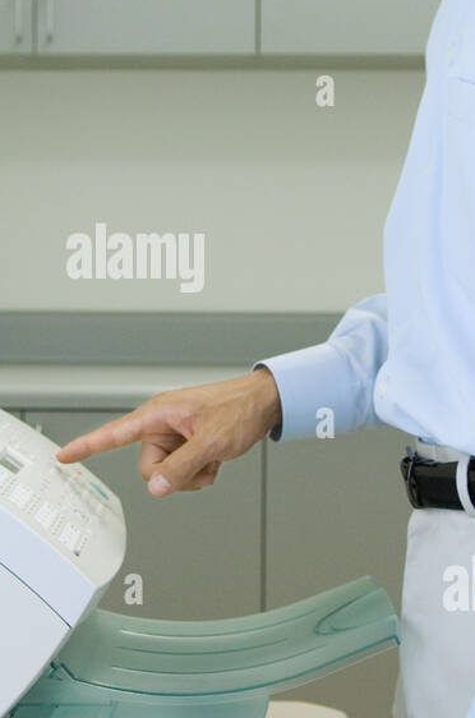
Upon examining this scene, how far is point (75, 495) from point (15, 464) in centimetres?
5

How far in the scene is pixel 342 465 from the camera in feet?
8.75

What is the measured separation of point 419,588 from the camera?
42.8 inches

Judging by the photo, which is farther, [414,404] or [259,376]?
[259,376]

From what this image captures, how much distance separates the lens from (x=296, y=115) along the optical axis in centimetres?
309

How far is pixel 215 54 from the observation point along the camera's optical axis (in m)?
2.80

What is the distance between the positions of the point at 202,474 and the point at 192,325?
6.08ft

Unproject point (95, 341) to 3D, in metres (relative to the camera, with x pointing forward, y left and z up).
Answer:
(3.06, 0.29, 0.04)

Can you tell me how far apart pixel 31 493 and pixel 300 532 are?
1732 mm

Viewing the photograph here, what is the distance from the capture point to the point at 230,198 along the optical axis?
10.2 feet

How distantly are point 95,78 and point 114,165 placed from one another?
0.18 metres

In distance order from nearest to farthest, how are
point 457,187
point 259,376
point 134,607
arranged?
point 457,187
point 259,376
point 134,607

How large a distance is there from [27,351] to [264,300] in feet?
1.63

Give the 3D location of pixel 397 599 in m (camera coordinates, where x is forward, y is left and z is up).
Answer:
(2.54, -0.26, -0.40)

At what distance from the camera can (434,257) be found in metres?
1.04

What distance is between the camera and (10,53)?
2.77 metres

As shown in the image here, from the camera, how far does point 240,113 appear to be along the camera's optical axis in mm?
3087

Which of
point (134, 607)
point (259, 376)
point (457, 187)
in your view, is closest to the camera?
point (457, 187)

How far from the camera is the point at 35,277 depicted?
3.09 m

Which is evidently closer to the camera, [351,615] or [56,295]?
[351,615]

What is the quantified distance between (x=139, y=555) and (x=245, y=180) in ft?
2.80

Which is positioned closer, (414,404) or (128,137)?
(414,404)

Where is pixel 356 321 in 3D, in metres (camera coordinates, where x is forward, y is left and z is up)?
(1.33, -0.10, 0.03)
